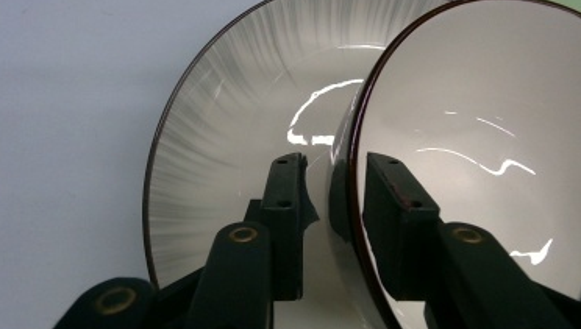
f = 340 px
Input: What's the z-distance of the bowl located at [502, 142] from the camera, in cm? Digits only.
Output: 13.9
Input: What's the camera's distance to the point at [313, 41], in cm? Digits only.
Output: 14.6
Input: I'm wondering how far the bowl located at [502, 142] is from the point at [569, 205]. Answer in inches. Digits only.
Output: 1.4
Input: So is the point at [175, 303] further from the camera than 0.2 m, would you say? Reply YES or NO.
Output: NO
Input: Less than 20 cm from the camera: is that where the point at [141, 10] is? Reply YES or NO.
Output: YES
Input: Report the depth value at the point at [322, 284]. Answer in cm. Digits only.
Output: 13.3
